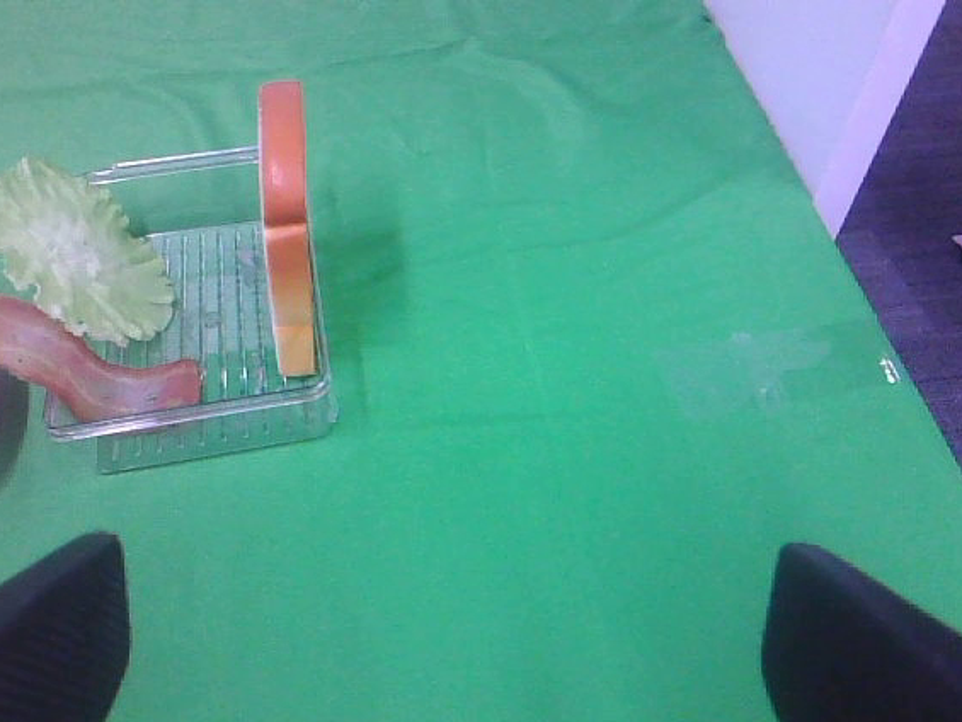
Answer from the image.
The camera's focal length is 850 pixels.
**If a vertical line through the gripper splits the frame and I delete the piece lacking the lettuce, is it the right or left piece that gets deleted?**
Right

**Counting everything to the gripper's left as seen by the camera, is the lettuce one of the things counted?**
Yes

